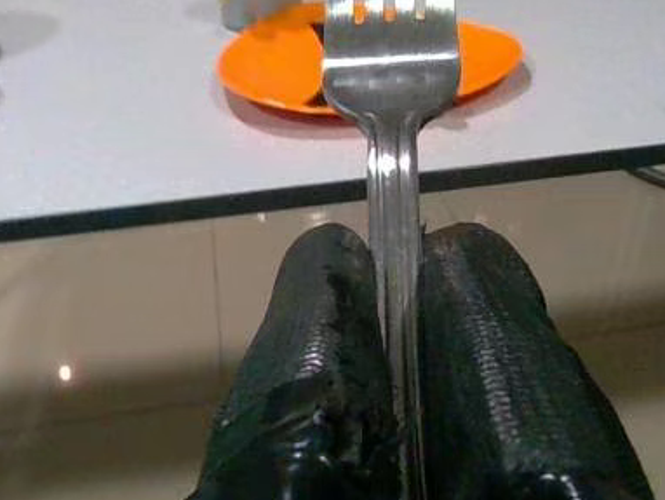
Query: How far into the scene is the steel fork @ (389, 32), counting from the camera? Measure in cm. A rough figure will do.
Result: Somewhere near 12 cm.
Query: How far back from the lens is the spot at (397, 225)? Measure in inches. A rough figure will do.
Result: Maybe 4 in.
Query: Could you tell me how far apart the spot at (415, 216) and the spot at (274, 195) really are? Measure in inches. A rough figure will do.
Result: They're about 11 in apart.
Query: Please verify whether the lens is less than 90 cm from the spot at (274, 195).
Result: Yep.
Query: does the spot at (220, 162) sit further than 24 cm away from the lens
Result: Yep.
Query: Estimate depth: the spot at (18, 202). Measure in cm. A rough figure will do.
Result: Maybe 39 cm.
